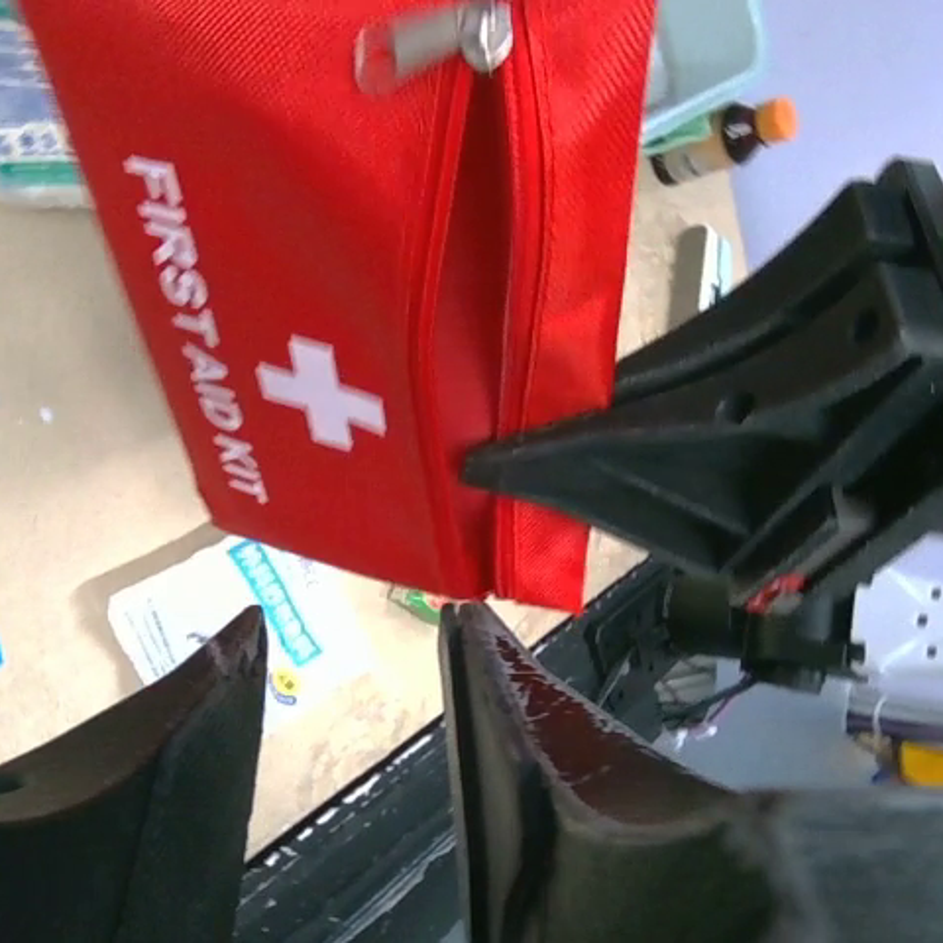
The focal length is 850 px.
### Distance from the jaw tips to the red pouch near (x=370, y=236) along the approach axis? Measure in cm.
8.2 centimeters

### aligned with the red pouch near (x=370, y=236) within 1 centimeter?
nope

